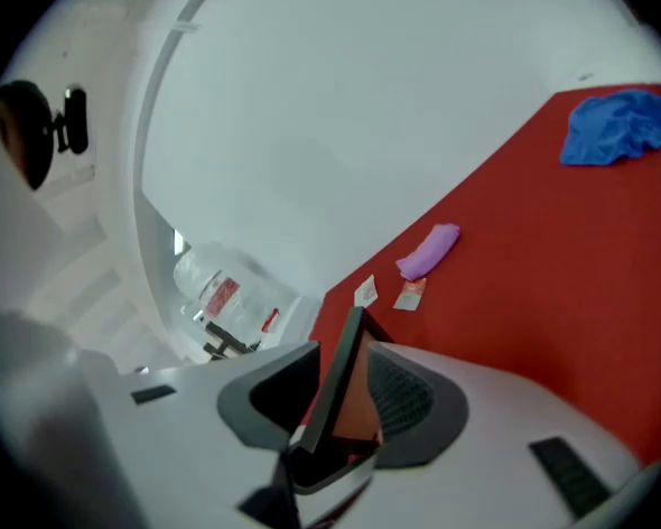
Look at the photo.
What's the depth of the surface at <226, 313> in this frame, in mm? ~567 millimeters
What's the depth of the surface at <355, 275> in this frame, in mm? ~614 millimeters
What's the depth of the surface at <390, 130> in this frame, in mm? ~373 millimeters
What's the depth of the surface at <383, 295> in this frame, in mm? ~392 millimeters
What's the depth of the surface at <290, 129> in this frame, in mm? ~433 millimeters
What's the depth of the surface at <271, 226> in this frame, in mm? ~646 millimeters
